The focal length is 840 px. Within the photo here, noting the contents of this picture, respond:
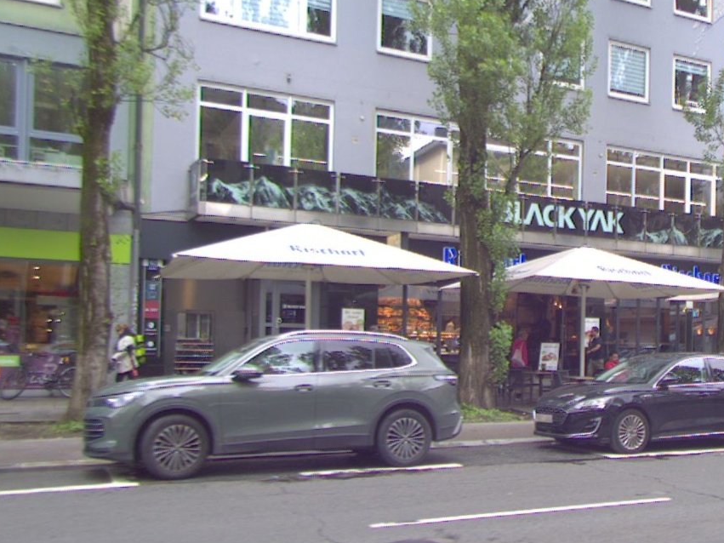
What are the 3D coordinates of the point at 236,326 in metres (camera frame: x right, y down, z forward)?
(-3.23, 1.44, 23.45)

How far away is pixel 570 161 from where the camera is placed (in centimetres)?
2478

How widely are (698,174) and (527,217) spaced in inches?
291

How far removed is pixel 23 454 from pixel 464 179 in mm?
9283

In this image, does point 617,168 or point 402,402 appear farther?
point 617,168

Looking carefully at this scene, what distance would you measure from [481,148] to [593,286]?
652cm

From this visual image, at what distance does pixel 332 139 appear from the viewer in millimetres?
22072

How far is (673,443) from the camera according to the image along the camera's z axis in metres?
11.8

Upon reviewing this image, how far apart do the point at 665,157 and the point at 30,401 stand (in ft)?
63.5

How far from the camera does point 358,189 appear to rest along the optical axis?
2073 cm

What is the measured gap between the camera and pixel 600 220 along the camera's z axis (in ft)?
75.0

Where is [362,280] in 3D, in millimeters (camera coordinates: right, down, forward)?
(53, 231, 22015)

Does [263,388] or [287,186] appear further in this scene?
[287,186]

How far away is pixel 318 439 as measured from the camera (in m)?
10.1

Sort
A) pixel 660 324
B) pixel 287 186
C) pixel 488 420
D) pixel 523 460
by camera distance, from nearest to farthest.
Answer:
pixel 523 460 → pixel 488 420 → pixel 287 186 → pixel 660 324

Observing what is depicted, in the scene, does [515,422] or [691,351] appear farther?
[691,351]

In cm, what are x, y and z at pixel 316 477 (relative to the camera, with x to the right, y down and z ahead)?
(-48, 221, 950)

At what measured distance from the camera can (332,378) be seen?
10.3 metres

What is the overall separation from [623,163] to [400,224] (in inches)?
422

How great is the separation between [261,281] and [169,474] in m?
12.6

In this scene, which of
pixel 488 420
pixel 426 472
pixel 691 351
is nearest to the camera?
pixel 426 472

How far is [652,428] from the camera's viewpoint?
11975 mm

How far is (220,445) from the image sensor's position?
9821 millimetres
